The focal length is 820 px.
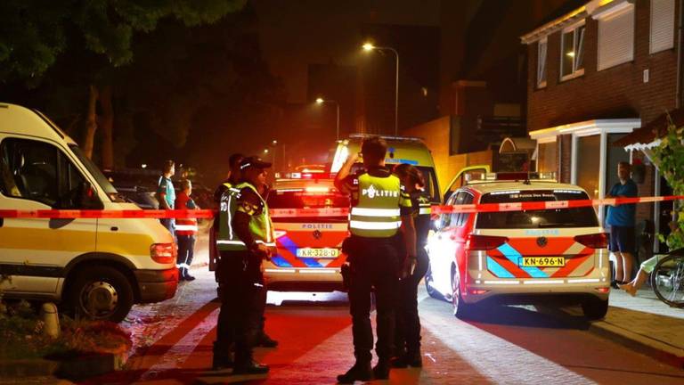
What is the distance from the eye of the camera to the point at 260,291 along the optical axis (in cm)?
704

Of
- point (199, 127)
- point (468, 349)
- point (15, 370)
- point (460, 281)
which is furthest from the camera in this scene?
point (199, 127)

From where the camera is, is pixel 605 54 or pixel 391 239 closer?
pixel 391 239

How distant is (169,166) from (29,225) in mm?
4881

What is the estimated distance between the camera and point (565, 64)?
67.0 feet

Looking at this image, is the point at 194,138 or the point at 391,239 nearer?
the point at 391,239

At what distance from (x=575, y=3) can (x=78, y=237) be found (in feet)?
48.1

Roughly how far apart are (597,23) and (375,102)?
43279mm

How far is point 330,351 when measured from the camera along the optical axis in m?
8.10

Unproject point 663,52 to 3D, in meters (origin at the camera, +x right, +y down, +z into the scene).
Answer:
(6.02, -2.62, 15.40)

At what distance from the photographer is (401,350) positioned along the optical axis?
741cm

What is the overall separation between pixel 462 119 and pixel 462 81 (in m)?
7.74

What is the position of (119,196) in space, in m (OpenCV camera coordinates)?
(-2.58, 0.05, 9.55)

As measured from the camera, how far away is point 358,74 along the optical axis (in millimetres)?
67875

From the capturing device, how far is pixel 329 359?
7.73m

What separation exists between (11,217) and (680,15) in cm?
1185

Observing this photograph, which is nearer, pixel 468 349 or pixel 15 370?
pixel 15 370

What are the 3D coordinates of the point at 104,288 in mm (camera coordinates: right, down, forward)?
(-2633, 1062, 9133)

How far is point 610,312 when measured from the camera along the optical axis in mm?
10523

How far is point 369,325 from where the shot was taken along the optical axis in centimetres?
671

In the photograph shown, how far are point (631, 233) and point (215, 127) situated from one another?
44.3 meters

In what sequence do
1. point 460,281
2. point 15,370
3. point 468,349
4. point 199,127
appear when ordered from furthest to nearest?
1. point 199,127
2. point 460,281
3. point 468,349
4. point 15,370

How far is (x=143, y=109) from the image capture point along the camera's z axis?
121 feet
